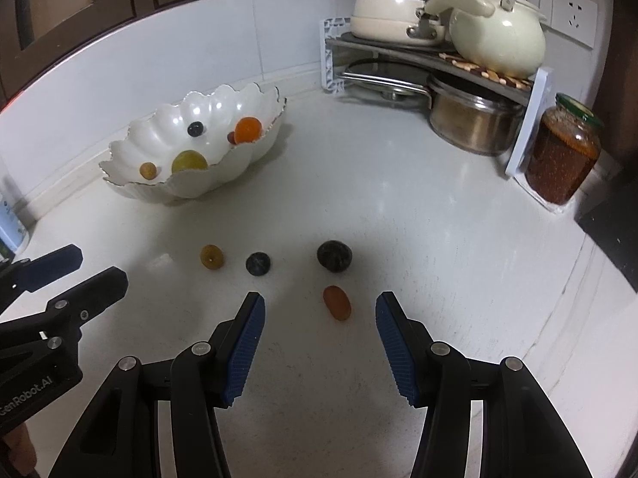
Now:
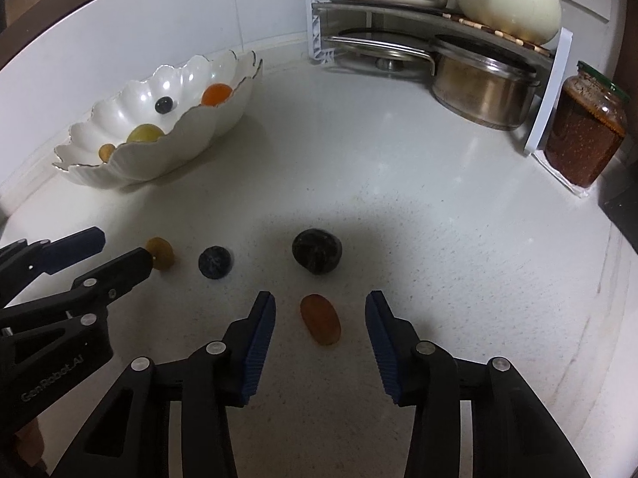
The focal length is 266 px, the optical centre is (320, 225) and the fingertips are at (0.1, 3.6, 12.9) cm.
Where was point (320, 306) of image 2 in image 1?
[338, 294]
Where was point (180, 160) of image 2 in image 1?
[220, 183]
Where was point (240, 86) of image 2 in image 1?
[272, 126]
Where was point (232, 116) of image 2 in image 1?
[264, 148]
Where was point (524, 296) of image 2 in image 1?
[499, 293]
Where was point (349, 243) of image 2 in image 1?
[358, 252]
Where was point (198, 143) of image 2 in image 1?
[237, 171]
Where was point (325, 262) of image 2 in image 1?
[340, 264]
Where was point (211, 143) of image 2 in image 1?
[246, 169]
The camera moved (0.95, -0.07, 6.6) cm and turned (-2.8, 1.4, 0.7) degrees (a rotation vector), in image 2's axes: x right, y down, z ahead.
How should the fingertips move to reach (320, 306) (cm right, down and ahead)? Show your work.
In image 1: (338, 294)
Lens distortion: small
With the camera's turn undone = (338, 294) rotated by (2.8, -1.4, -0.7) degrees = (332, 280)
Parallax in y = 280 − 306 = -26 px
Pixels from centre = 280 − 225 = 55 px
Depth = (focal length × move down − pixels from centre × move ahead) ÷ parallax = (266 × (-0.07) − 55 × 6.6) ÷ (-26) = (-18.62 − 363) ÷ (-26) = -381.62 ÷ (-26) = 14.7 cm
Right of the camera = (x − centre x) × depth ÷ focal length = (320 − 320) × 14.7 ÷ 266 = 0.0 cm
Down from the camera = (y − centre y) × depth ÷ focal length = (306 − 225) × 14.7 ÷ 266 = 4.5 cm
From the fingertips = (right, down, depth) − fingertips = (0.0, 4.5, 14.7) − (0.1, 3.6, 12.9) = (-0.1, 0.9, 1.8) cm
Would closing now pinch that exact spot? maybe
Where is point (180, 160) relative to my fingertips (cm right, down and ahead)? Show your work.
In image 1: (220, 183)
Lens distortion: too large to triangulate
Depth by eye ≈ 22.0 cm
Right of the camera ≈ -13.3 cm
Down from the camera ≈ -6.2 cm
From the fingertips = (right, down, depth) − fingertips = (-13.3, -6.2, 22.0) − (0.1, 3.6, 12.9) = (-13.4, -9.8, 9.1) cm
Would closing now pinch that exact spot? no
